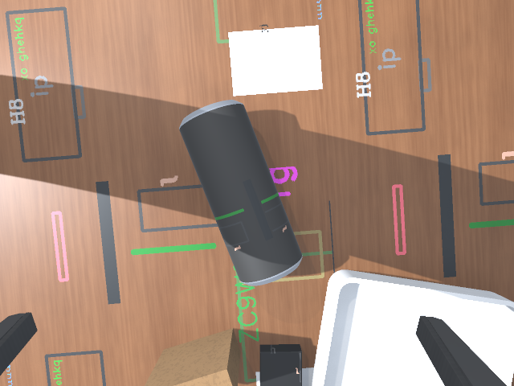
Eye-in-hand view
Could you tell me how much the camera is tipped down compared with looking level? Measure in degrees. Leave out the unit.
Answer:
87
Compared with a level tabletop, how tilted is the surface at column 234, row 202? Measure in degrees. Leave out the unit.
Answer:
12
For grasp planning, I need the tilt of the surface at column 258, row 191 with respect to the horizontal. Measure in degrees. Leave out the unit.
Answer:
29
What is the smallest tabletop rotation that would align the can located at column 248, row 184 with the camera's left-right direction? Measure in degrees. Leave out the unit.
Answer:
69
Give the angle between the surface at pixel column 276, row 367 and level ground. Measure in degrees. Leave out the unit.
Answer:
0
